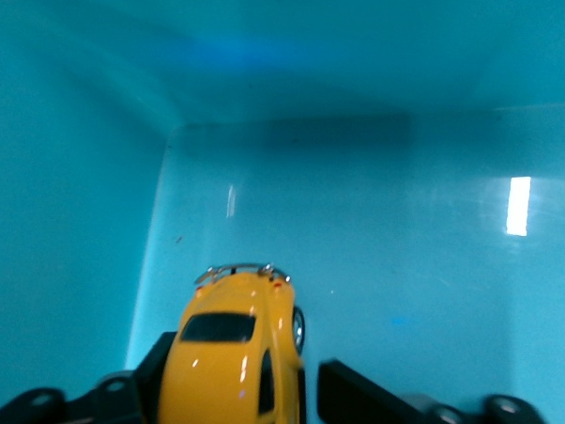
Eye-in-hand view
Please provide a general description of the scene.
The photo looks into a smooth blue container with a mostly empty floor. A yellow toy car is at the bottom of the view, near the black jaws of a gripper. A bright reflection is visible on the right side of the container.
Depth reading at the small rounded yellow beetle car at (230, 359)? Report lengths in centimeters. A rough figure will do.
10
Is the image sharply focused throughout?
No, it is somewhat soft.
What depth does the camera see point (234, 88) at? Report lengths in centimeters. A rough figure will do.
15
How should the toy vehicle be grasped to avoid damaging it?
Gently, by the sides of its body.
